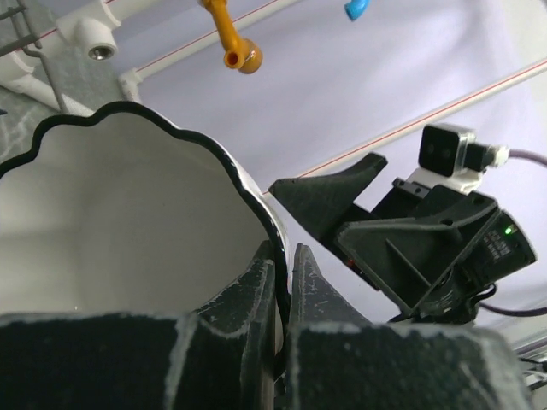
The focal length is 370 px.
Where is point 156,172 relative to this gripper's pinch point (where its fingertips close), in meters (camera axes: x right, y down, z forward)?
(-0.056, -0.032, 0.013)

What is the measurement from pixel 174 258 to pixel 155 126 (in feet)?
0.196

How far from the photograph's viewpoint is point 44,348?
0.113 ft

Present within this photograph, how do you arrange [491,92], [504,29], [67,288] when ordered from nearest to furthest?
[67,288], [491,92], [504,29]

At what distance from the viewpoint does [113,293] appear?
0.574 ft

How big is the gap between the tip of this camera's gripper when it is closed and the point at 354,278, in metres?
0.733

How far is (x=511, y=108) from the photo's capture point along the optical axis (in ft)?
2.688

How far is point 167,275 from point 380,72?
2.586ft

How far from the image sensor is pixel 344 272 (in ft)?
2.774

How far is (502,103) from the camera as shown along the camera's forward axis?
2.683 ft

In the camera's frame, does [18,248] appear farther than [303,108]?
No

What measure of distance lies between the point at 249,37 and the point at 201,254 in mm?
799

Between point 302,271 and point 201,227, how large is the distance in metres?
0.067

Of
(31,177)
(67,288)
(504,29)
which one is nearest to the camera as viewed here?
(31,177)

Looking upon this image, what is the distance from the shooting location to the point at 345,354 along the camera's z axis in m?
0.032

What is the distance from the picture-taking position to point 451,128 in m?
0.306

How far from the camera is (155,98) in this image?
885mm

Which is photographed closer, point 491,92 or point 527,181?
point 491,92

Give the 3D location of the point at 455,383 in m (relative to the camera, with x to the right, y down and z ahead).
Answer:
(0.015, 0.015, 0.029)

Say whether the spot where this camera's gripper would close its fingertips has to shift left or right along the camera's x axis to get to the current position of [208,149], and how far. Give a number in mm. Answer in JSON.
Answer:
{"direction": "left", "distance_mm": 29}

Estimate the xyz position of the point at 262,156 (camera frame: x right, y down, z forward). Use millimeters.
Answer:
(-22, -111, 859)

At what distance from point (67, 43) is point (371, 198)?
0.620 m

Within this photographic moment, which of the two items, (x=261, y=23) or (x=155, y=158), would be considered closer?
(x=155, y=158)

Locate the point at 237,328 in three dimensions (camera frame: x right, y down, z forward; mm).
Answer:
(-7, 23, 69)

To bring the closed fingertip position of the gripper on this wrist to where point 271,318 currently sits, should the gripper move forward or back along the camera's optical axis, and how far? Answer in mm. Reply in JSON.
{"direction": "back", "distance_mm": 70}

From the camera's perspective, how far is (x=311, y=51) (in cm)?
83.6
